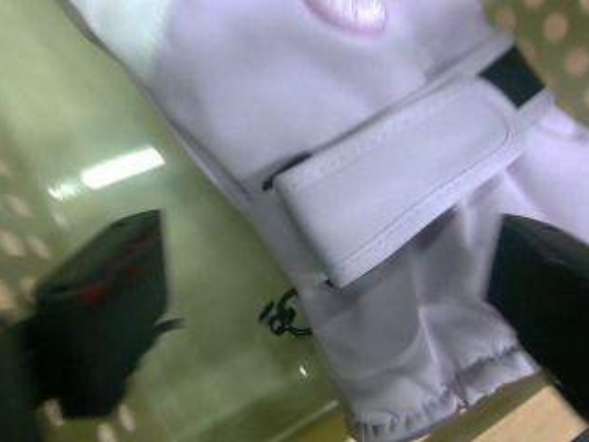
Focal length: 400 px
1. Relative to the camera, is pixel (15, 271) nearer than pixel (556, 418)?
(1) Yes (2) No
1
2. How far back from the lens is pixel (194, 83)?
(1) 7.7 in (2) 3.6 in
2
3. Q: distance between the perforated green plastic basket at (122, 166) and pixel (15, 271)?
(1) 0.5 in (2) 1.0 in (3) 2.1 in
3
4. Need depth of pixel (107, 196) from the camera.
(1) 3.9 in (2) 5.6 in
2
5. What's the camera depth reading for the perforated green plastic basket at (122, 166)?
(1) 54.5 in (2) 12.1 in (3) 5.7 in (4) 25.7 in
3
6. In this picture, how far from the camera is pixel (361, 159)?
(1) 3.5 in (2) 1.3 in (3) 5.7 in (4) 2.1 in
1
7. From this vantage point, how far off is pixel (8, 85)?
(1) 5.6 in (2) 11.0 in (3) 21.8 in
1
